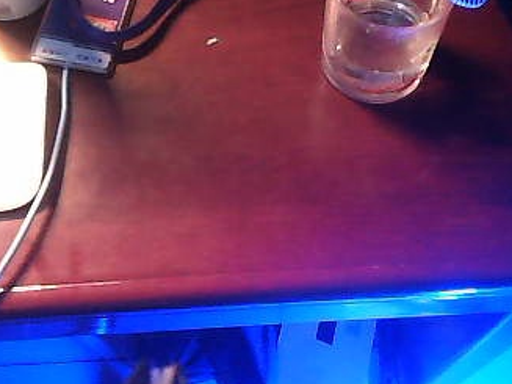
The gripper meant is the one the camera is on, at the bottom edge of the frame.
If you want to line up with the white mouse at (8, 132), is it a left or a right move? Left!
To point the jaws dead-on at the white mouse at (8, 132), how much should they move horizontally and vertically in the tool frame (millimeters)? Go 144 mm to the left and 179 mm down.
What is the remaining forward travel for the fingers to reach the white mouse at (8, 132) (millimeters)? Estimated 343 mm.
